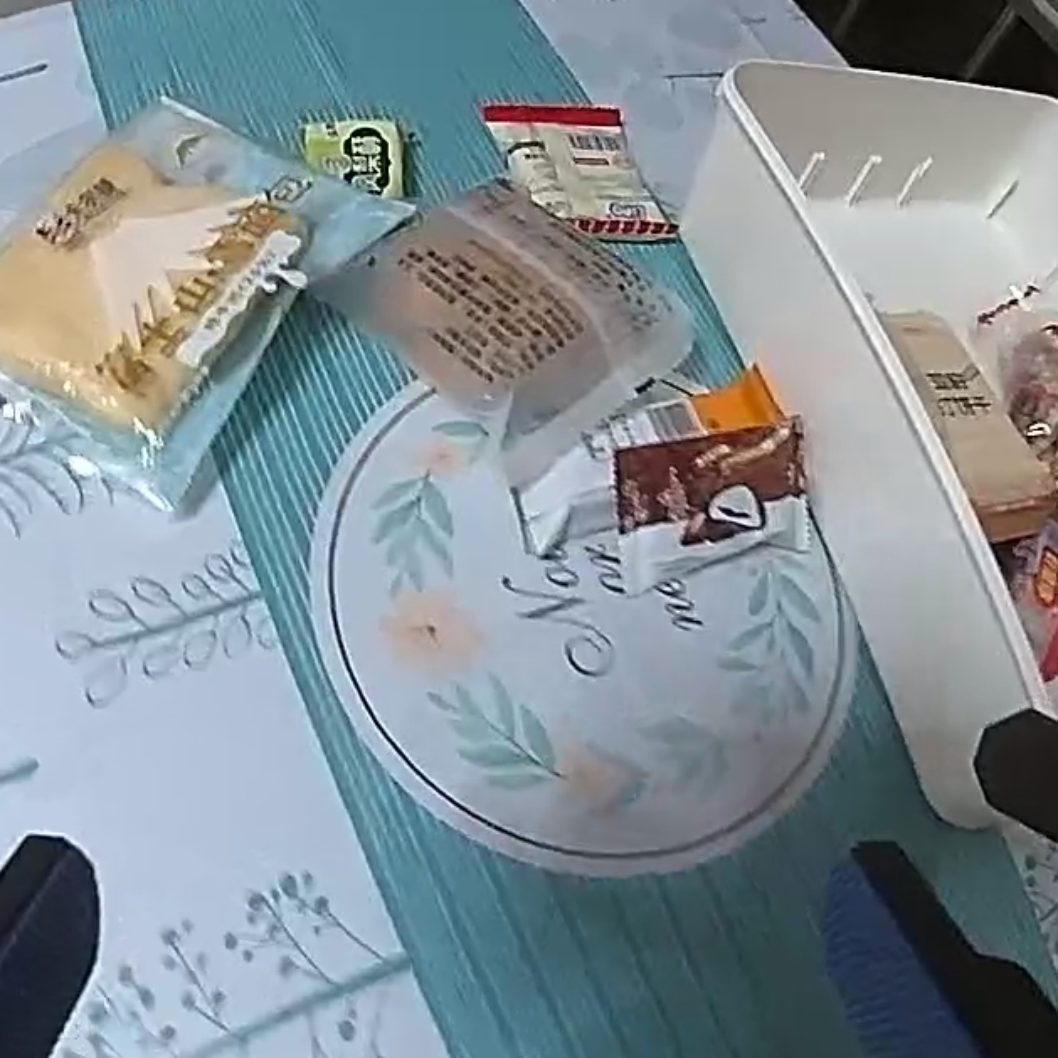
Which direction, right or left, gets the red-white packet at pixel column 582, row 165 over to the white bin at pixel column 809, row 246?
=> Right
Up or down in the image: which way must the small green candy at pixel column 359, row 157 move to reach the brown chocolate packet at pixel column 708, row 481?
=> Down
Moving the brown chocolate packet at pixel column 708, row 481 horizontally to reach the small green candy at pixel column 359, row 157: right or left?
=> Left
